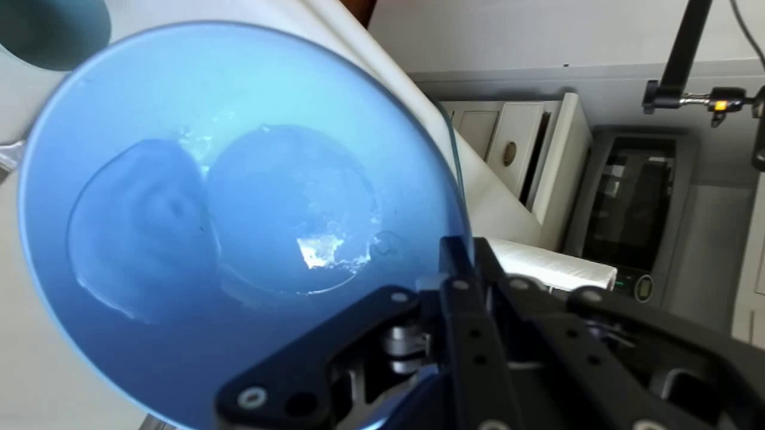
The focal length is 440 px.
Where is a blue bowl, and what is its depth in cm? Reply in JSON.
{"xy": [237, 189], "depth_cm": 20.8}
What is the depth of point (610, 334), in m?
0.11
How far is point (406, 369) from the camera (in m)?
0.12
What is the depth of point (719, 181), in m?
1.87
